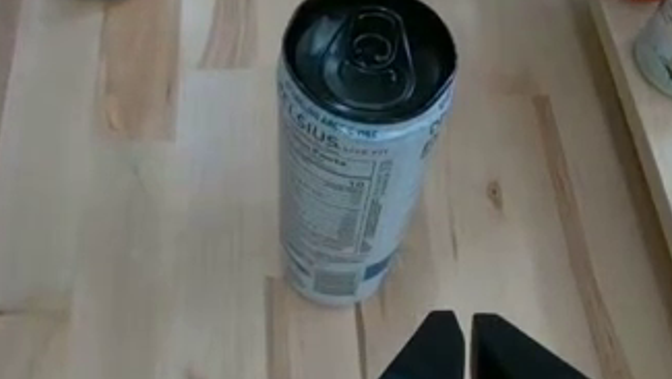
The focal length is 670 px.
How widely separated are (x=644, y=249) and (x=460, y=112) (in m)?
0.132

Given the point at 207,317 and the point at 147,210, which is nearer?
the point at 207,317

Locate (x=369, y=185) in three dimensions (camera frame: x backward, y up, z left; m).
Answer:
(-0.228, 0.001, -0.012)

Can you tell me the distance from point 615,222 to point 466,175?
0.293 ft

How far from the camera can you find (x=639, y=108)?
350 millimetres

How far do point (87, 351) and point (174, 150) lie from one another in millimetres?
113

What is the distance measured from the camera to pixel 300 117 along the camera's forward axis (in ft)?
0.700

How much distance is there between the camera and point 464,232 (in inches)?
14.10

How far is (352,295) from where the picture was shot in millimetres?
317

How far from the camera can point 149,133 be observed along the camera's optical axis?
1.231ft

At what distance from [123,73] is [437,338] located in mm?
340

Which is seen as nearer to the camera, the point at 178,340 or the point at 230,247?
the point at 178,340

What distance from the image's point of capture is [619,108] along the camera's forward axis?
1.338ft

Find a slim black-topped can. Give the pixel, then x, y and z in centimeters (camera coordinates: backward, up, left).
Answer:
(358, 135), at (-20.5, 1.6, -0.7)

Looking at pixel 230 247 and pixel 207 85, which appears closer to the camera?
pixel 230 247

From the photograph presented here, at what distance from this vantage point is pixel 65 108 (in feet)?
1.246

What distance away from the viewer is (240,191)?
36.2cm

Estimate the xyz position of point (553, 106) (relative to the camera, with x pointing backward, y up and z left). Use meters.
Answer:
(-0.405, 0.051, -0.134)
